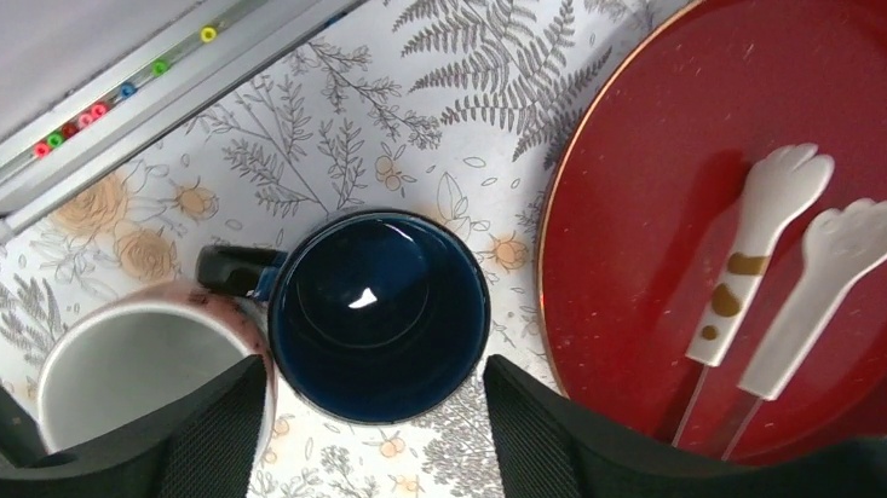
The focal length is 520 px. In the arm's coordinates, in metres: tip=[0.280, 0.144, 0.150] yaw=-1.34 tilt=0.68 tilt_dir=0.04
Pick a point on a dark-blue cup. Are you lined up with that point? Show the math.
Dark-blue cup: at (376, 293)
Where the gripper would land if lowered straight down: (343, 279)
Gap right in the image ≈ 0.018 m
Gap up in the image ≈ -0.008 m
Image right, in the arm's axes = (cos(yaw), sin(yaw)) = (cos(-1.34), sin(-1.34)) = (0.229, -0.973)
Image up, in the arm's axes = (-sin(yaw), cos(yaw)) = (0.973, 0.229)
Move = gap right × image right + gap up × image up = 0.018 × (0.229, -0.973) + (-0.008) × (0.973, 0.229) = (-0.004, -0.019) m
Goal = tip + move = (0.280, 0.144) + (-0.004, -0.019) = (0.276, 0.125) m
Length of the move = √((-0.004)² + (-0.019)²) = 0.019 m
Lined up (within 0.02 m)? 0.019 < 0.02, so yes
